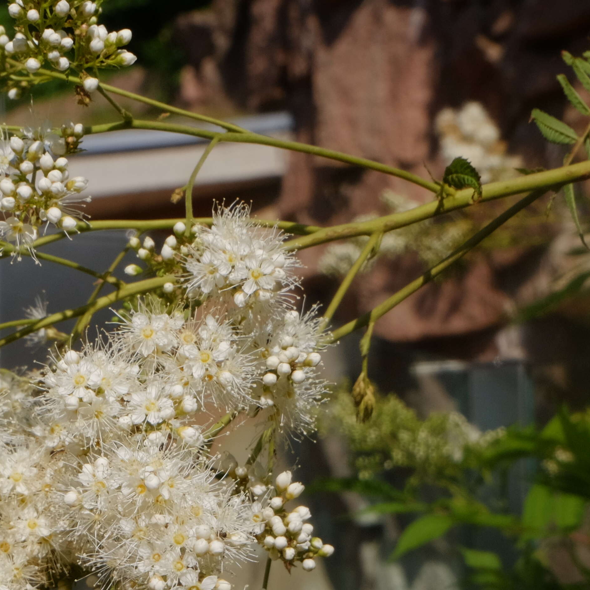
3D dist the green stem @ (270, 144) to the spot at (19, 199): 1.7 inches.
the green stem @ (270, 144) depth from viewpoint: 9.5 inches.
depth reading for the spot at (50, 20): 10.0 inches.
